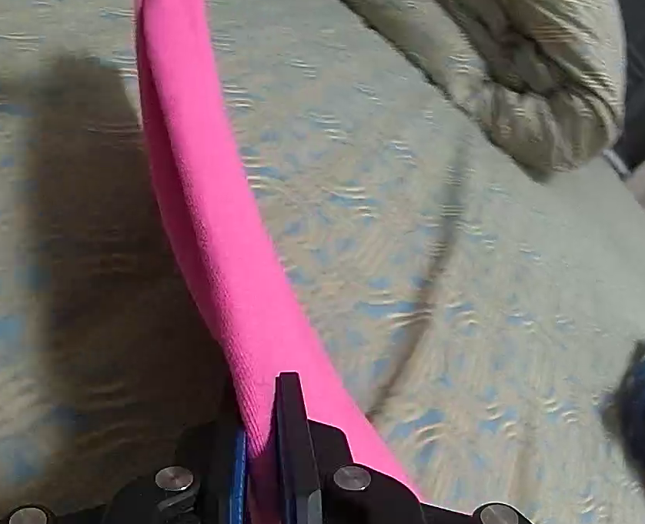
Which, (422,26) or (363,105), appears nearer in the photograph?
(363,105)

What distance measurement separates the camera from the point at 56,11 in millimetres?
324

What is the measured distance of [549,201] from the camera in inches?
25.50

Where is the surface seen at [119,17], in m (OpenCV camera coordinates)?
(-0.178, -0.224, 0.364)

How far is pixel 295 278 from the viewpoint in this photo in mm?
298

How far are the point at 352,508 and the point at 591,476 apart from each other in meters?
0.396

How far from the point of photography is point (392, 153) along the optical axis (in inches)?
17.85

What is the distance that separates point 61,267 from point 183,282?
6.6 cm

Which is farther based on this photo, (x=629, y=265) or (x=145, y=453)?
(x=629, y=265)

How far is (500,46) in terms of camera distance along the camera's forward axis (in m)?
0.630

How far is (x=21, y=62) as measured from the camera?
10.81 inches

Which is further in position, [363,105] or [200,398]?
[363,105]

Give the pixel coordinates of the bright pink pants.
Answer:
(207, 186)

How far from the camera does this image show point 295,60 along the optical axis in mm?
470

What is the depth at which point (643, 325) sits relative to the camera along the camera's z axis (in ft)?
2.020

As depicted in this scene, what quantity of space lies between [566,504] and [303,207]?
0.316 m

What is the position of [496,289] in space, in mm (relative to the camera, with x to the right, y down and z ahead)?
(161, 25, 420)

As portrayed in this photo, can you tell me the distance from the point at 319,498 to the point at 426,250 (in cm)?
33.6
